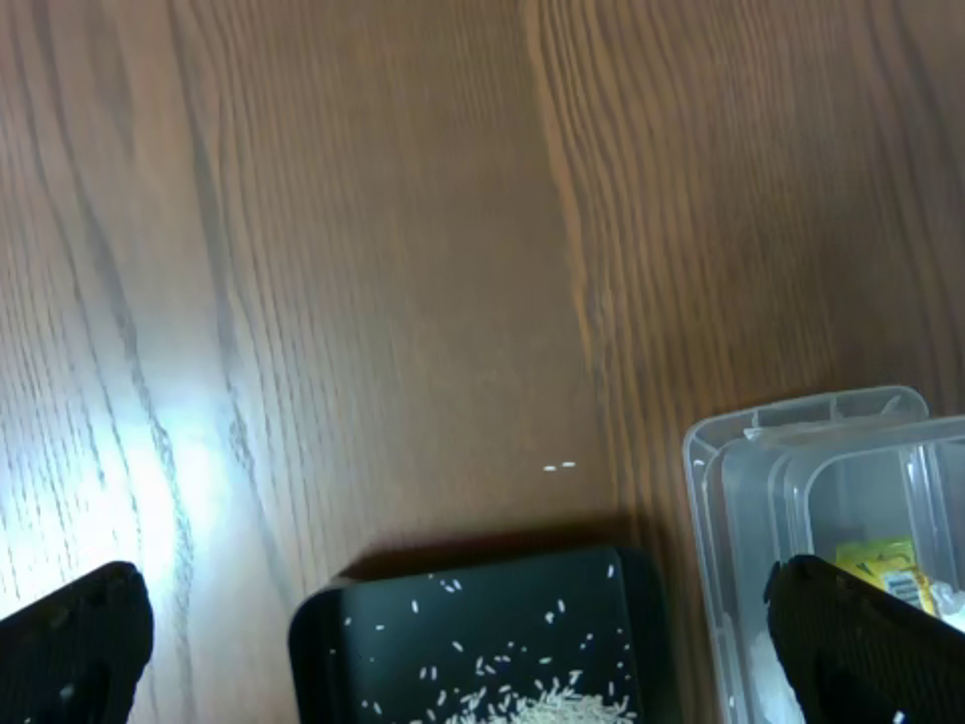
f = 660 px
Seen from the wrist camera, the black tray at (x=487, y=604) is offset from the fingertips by 0.019 m right.
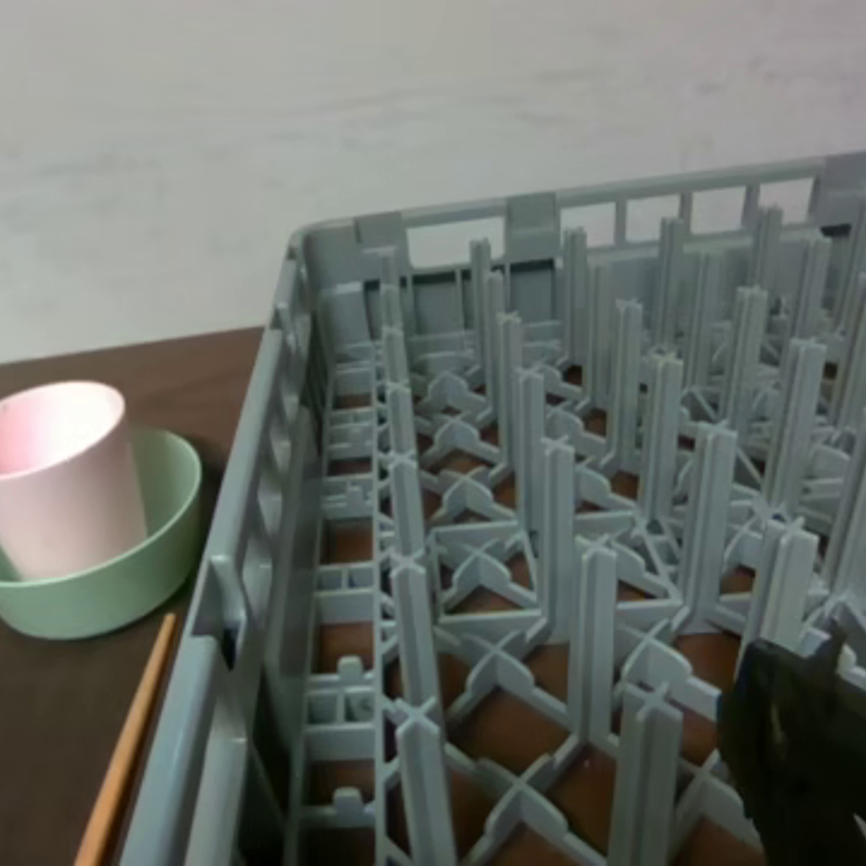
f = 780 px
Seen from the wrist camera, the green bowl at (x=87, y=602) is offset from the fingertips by 0.100 m left.
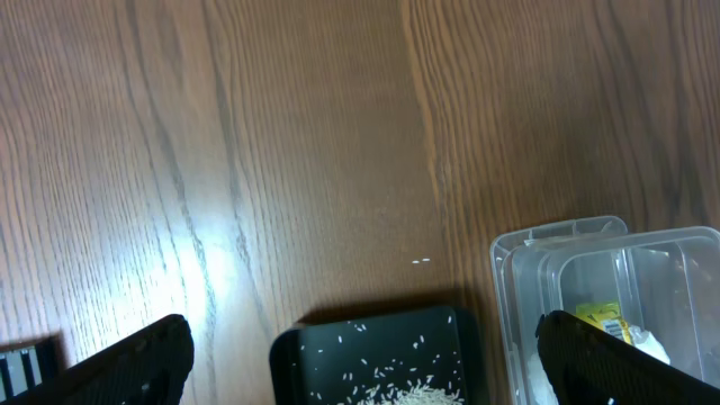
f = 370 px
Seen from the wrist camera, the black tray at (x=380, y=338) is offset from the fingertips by 0.019 m right.
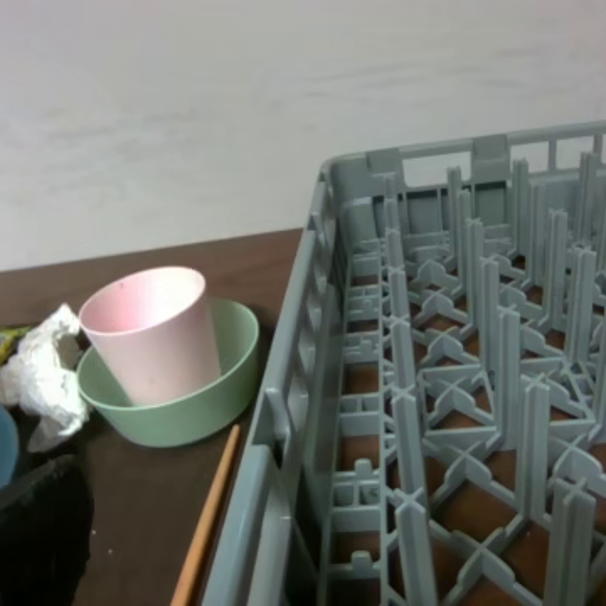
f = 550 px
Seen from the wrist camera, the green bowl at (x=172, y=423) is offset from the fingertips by 0.103 m left.
